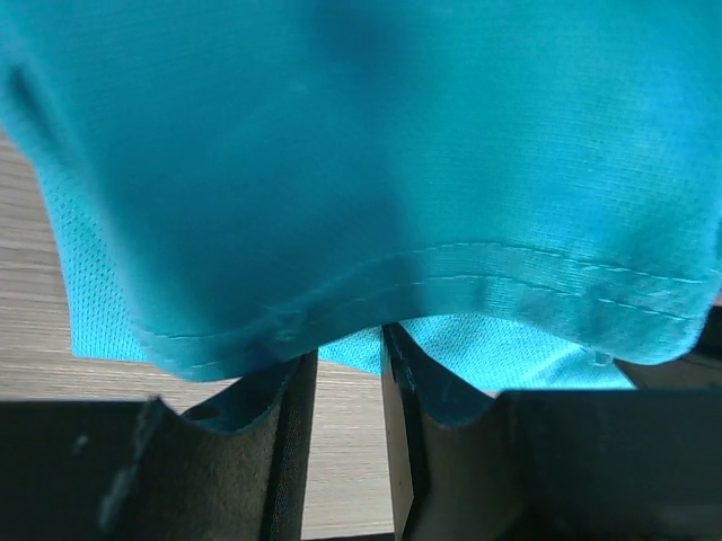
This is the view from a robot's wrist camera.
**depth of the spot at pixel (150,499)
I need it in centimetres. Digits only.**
3.4

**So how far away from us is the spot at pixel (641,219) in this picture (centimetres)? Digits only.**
11.6

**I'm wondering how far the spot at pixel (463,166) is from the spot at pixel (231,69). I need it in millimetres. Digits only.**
56

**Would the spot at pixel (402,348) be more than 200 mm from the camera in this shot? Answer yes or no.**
no

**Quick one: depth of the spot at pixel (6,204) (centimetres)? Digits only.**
10.4

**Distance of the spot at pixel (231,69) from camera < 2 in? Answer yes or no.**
no

